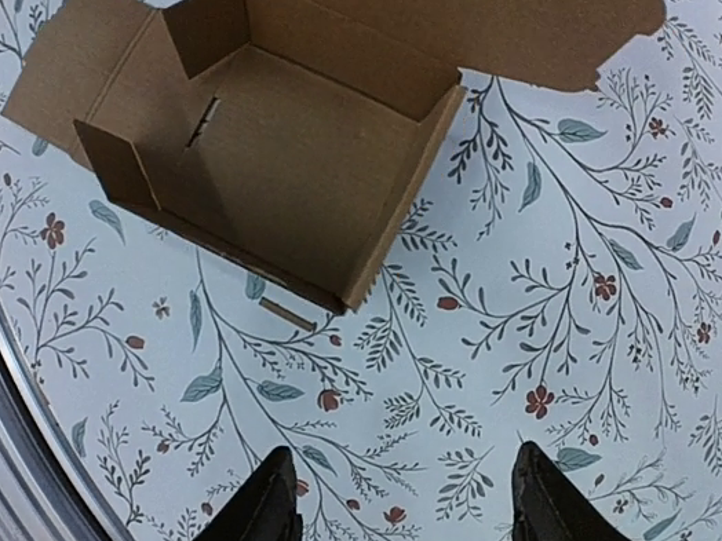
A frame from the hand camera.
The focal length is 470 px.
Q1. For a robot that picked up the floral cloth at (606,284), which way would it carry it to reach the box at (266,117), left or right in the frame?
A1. left

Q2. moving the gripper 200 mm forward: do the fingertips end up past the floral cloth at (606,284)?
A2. yep

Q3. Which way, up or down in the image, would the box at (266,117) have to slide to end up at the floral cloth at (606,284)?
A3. down

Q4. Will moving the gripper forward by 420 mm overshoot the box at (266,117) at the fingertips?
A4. yep

